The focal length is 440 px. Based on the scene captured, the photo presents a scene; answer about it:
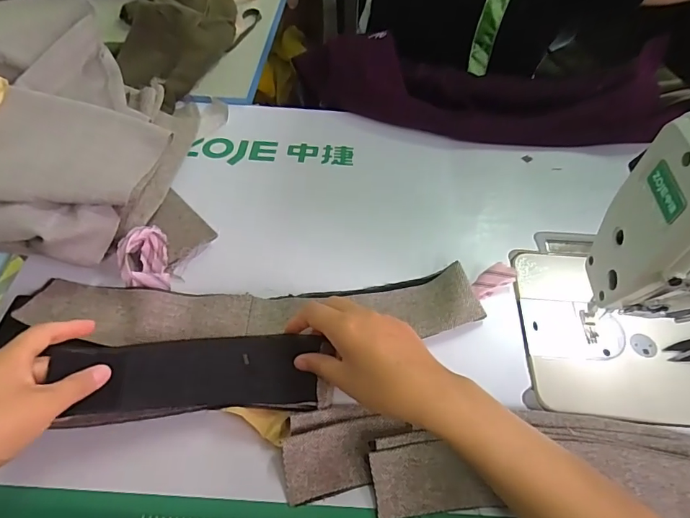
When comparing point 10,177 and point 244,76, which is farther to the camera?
point 244,76

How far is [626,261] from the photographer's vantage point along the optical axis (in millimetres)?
328

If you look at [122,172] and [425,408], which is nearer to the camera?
[425,408]

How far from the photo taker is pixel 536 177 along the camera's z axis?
558 mm

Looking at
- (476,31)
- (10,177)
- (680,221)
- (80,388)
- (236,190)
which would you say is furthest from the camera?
(476,31)

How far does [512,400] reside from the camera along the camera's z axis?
38.5 centimetres

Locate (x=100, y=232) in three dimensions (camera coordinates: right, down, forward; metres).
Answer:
(-0.234, -0.025, 0.431)

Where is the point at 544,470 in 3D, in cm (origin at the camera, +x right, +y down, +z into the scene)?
(12.6, 13.3, 27.5)

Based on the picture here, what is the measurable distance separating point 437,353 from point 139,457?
26.2cm

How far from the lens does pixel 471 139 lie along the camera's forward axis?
605 millimetres

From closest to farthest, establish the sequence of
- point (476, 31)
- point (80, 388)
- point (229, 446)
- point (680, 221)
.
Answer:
1. point (680, 221)
2. point (80, 388)
3. point (229, 446)
4. point (476, 31)

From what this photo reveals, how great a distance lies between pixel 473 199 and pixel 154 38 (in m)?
0.50

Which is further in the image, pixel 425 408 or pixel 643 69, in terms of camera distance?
pixel 643 69

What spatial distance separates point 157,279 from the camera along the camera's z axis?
0.44m

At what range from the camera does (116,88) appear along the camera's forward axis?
1.671 ft

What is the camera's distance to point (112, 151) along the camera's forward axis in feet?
1.51

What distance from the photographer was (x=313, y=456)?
1.155 ft

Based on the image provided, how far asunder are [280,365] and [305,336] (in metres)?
0.04

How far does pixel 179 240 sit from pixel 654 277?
16.86 inches

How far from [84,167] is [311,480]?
35.9 cm

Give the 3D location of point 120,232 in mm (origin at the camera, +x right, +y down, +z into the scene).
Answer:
(-223, -26, 445)

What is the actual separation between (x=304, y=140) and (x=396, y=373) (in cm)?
36.9

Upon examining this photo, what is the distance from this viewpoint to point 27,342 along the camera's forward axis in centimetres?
33.4
